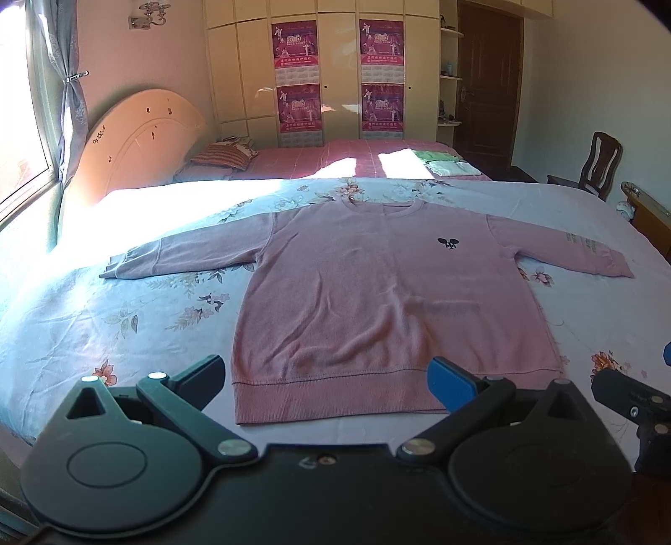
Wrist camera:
Input: Measure the straight-line distance from the spot at (90,281) to the spot at (163,112). Give it in cm. Reply in plain English.
Output: roughly 155.4 cm
Input: Could you estimate how far the spot at (266,122) is from the camera (cm)? Reply in plain English.
Output: Depth: 258.4 cm.
Input: The spot at (90,281) is less than 100 cm from camera, true? True or false?
Output: True.
